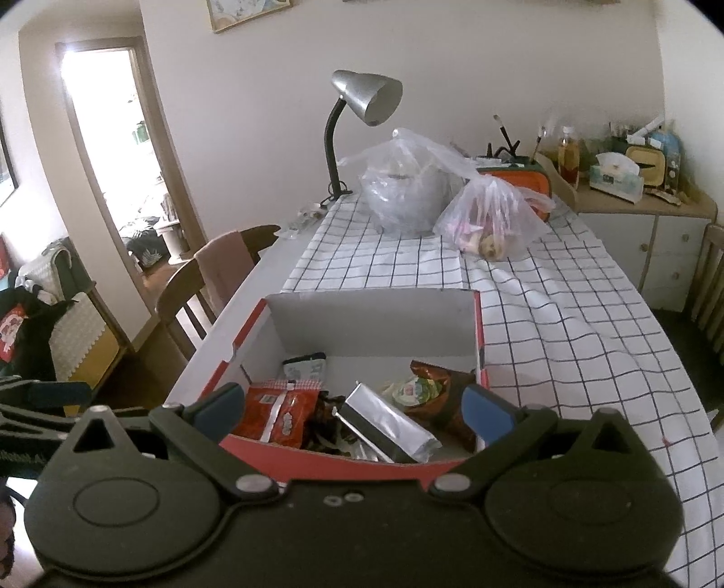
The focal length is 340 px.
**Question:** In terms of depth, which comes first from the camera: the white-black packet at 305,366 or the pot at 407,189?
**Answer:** white-black packet

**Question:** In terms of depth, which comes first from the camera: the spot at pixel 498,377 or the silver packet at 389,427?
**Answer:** silver packet at 389,427

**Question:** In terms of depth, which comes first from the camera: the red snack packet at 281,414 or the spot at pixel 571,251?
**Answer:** red snack packet at 281,414

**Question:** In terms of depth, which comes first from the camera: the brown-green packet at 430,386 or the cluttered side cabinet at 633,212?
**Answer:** brown-green packet

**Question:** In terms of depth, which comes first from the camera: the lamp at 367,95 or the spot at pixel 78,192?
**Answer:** lamp at 367,95

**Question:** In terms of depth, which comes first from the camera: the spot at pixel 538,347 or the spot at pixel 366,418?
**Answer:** spot at pixel 366,418

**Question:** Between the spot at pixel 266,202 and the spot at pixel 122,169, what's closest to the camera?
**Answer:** spot at pixel 266,202

